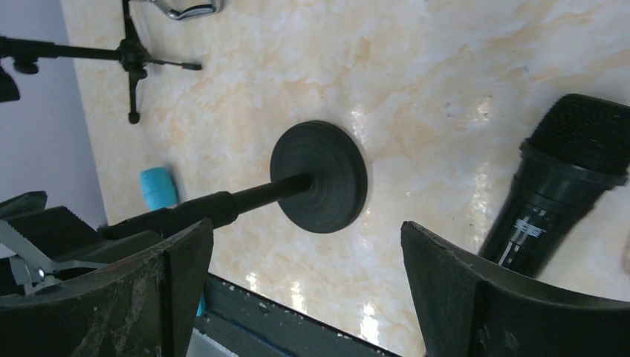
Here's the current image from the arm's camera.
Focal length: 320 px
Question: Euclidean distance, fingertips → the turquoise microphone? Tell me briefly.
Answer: The turquoise microphone lies roughly 15.5 inches from the fingertips.

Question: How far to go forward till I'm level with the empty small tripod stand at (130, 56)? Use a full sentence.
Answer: Moving straight along its axis, the tool tip reaches the level of the empty small tripod stand at (130, 56) after 12.7 inches.

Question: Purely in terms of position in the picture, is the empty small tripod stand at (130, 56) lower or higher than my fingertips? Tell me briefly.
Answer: In the picture, the empty small tripod stand at (130, 56) appears higher than the fingertips.

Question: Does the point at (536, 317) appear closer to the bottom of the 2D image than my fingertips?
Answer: Yes.

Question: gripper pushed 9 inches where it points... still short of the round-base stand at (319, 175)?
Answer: no

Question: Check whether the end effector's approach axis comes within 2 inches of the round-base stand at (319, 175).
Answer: no

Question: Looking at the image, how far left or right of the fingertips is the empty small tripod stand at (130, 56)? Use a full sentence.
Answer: The side offset from the fingertips to the empty small tripod stand at (130, 56) works out to 9.6 inches to the left.

